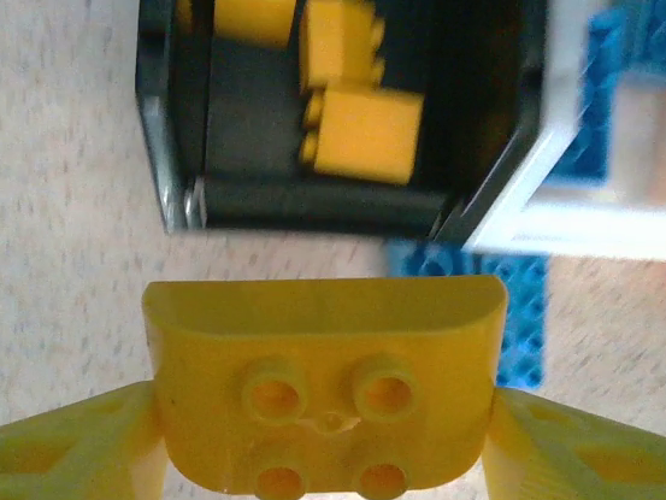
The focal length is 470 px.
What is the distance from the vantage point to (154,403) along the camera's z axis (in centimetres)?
8.3

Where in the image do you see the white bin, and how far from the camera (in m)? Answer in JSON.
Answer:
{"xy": [559, 211], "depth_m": 0.185}

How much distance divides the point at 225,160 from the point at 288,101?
3.8cm

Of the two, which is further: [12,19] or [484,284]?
[12,19]

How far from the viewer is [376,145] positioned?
0.18m

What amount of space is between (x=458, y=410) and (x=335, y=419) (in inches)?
0.81

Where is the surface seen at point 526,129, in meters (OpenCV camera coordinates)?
(0.059, -0.037, 0.144)

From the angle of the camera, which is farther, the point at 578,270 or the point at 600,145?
the point at 578,270

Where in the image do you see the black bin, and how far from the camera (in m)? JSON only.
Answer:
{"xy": [318, 205], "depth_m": 0.175}

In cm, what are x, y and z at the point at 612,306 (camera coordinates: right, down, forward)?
(14.4, 2.9, 24.5)

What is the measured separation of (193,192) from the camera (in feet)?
0.53

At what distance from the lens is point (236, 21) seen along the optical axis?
188mm

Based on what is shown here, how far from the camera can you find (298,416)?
0.07m

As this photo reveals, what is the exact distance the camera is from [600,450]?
0.07 m

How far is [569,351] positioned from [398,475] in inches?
7.78

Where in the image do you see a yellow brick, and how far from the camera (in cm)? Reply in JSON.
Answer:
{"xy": [324, 374], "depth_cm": 7.2}

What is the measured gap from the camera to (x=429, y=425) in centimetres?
7.8

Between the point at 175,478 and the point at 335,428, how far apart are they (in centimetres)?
17.5

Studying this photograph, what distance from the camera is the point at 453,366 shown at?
0.07 m

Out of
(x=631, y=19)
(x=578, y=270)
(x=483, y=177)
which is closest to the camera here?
(x=483, y=177)
